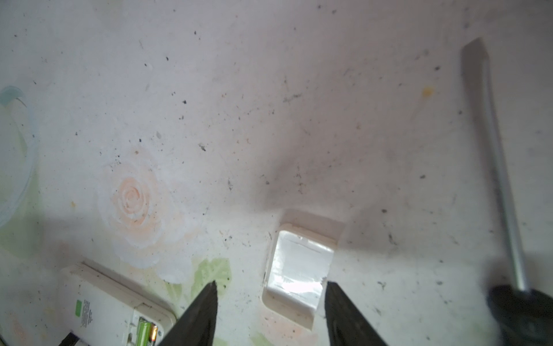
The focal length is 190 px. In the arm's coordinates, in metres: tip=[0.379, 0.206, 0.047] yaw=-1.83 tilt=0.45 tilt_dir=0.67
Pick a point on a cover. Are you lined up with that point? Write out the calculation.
Cover: at (298, 263)
Going straight down, the gripper lands at: (287, 257)
Error right in the picture ≈ 0.008 m
Error up in the picture ≈ -0.001 m
Picture right, in the arm's axes = (cos(yaw), sin(yaw)) = (cos(-1.83), sin(-1.83)) = (-0.256, -0.967)
Picture up, in the arm's axes = (-sin(yaw), cos(yaw)) = (0.967, -0.256)
Move = error right × picture right + error up × picture up = 0.008 × (-0.256, -0.967) + (-0.001) × (0.967, -0.256) = (-0.003, -0.007) m
Target = tip + move = (0.379, 0.206) + (-0.003, -0.007) = (0.376, 0.199) m
Length of the move = √((-0.003)² + (-0.007)²) = 0.008 m
Lined up (within 0.02 m)? 0.008 < 0.02, so yes
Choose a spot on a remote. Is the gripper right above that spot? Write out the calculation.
Remote: at (101, 306)
Going straight down, the gripper lands at: (287, 257)
Error right in the picture ≈ -0.207 m
Error up in the picture ≈ -0.095 m
Picture right, in the arm's axes = (cos(yaw), sin(yaw)) = (cos(-1.83), sin(-1.83)) = (-0.256, -0.967)
Picture up, in the arm's axes = (-sin(yaw), cos(yaw)) = (0.967, -0.256)
Move = error right × picture right + error up × picture up = -0.207 × (-0.256, -0.967) + (-0.095) × (0.967, -0.256) = (-0.039, 0.224) m
Target = tip + move = (0.379, 0.206) + (-0.039, 0.224) = (0.340, 0.430) m
Length of the move = √((-0.039)² + 0.224²) = 0.227 m
Lined up (within 0.02 m)? 0.227 ≥ 0.02, so no
